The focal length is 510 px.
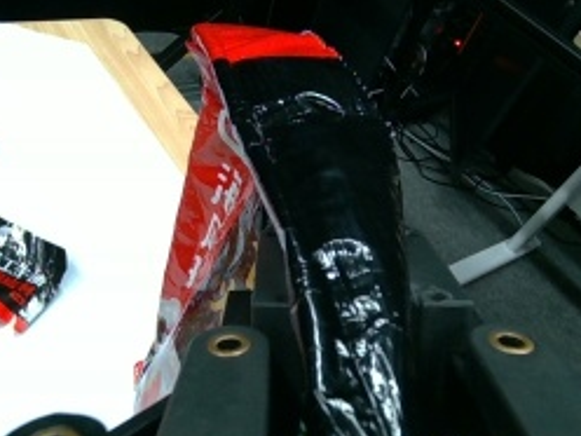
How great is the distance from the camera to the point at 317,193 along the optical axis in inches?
3.39

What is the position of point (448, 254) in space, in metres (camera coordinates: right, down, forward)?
(0.492, 0.113, 1.580)

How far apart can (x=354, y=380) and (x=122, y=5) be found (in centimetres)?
147.6

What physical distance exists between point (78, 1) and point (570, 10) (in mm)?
1218

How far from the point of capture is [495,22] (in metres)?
0.948

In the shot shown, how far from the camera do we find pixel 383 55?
156.1cm

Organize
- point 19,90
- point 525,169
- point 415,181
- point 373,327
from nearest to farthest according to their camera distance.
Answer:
point 373,327 → point 19,90 → point 415,181 → point 525,169

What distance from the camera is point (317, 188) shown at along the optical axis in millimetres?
87

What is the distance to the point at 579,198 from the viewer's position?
145.5 cm

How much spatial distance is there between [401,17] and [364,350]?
5.112 ft

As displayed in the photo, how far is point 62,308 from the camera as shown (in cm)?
36.7

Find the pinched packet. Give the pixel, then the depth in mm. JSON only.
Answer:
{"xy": [312, 212], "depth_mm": 84}

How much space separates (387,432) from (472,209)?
5.962 ft

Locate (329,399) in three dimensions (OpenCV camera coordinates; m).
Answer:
(0.005, 0.025, 0.068)

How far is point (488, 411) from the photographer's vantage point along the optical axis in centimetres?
6.3

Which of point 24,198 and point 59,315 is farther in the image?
point 24,198

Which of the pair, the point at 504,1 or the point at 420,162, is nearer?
the point at 504,1

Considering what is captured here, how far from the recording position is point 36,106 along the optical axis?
0.493m
